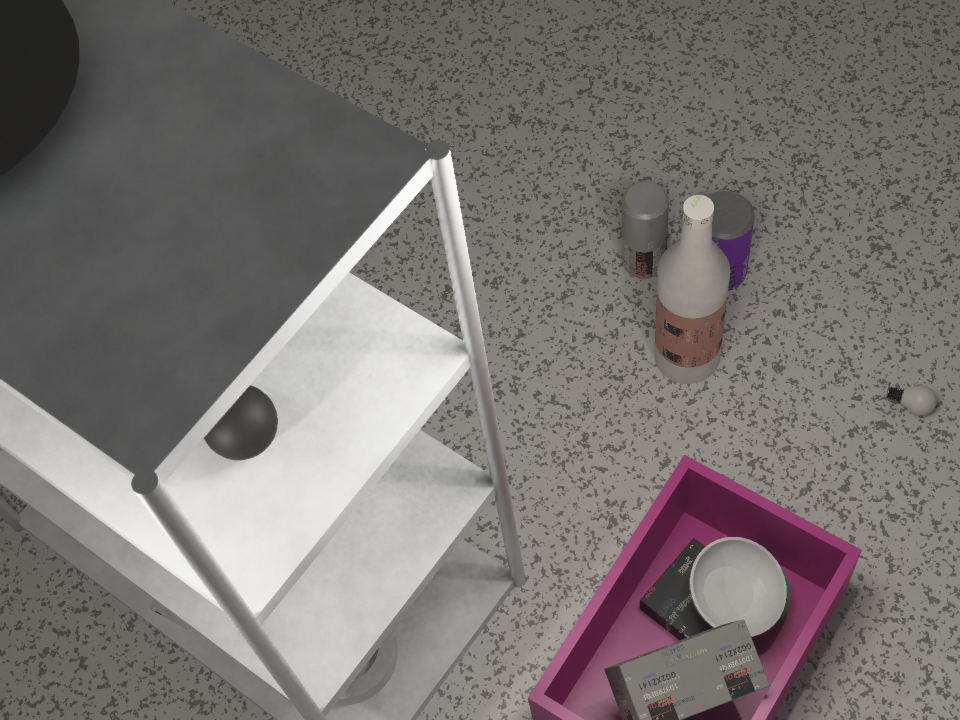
The depth of the box @ (688, 675) is 4.4ft.
Straight-line distance, the can @ (644, 228) to the box @ (688, 675): 1.7ft.
The ball @ (245, 427) appears at a camera distance of 3.4ft.
